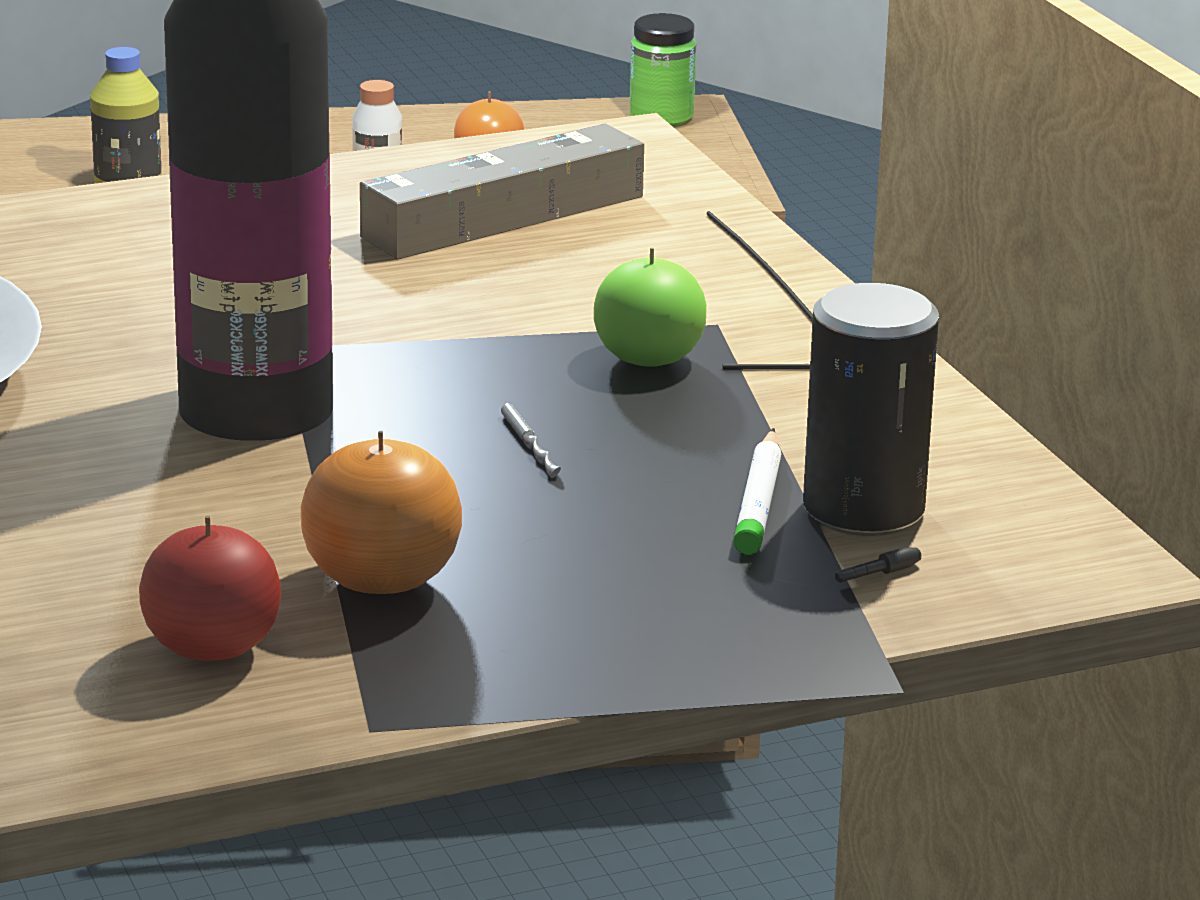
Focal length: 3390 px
is the camera less than 1 m away from point (885,795) -> nope
Looking at this photo, what's the depth of the plug @ (882,564)? Roughly is fine. Tell me briefly. -> Roughly 1.8 m from the viewpoint.
Tell me the distance from the viewpoint to the can @ (870,408). Roughly is fine. Tell me briefly. -> Close to 1.8 m.
please estimate depth for the marker @ (758,496)
Roughly is fine. Tell me briefly. -> Somewhere near 1.8 m.
Give me the range from the camera to point (951,877). Roughly is fine. Tell me briefly. -> Depth: 2.5 m.
